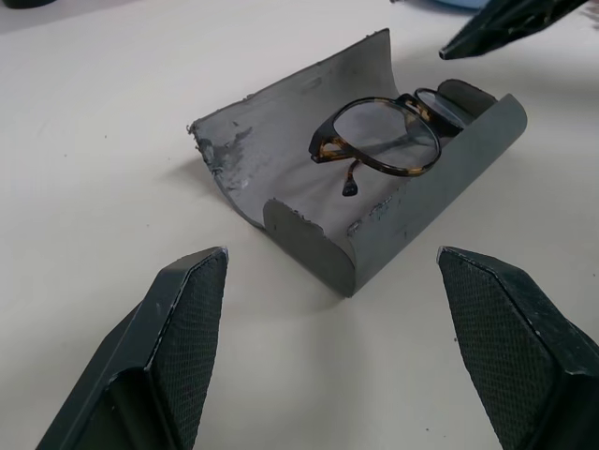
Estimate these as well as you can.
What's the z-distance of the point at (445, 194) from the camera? about 172 mm
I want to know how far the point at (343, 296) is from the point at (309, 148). about 98 mm
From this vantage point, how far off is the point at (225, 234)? about 180 mm
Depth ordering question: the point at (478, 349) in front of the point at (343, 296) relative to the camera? yep
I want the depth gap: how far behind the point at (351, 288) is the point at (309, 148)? about 69 mm
